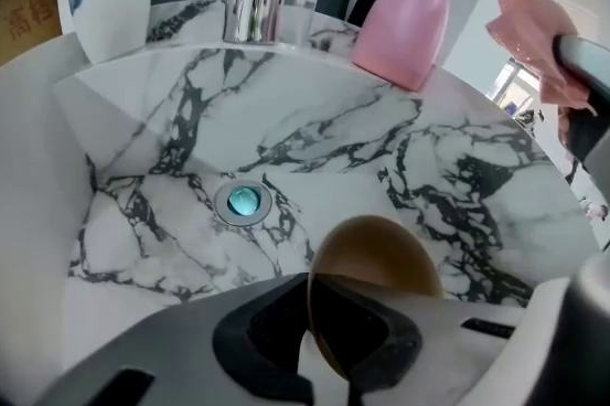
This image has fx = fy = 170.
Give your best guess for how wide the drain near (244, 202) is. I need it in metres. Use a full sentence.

A grasp on the drain near (244, 202) requires a jaw opening of about 0.061 m.

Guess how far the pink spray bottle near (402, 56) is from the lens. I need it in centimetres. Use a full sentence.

The camera is separated from the pink spray bottle near (402, 56) by 11.8 cm.

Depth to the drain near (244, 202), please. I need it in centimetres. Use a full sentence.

The drain near (244, 202) lies at roughly 16.9 cm from the camera.

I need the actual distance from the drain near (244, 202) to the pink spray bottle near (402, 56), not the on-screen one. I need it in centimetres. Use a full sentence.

Between the drain near (244, 202) and the pink spray bottle near (402, 56), the distance is 21.2 cm.

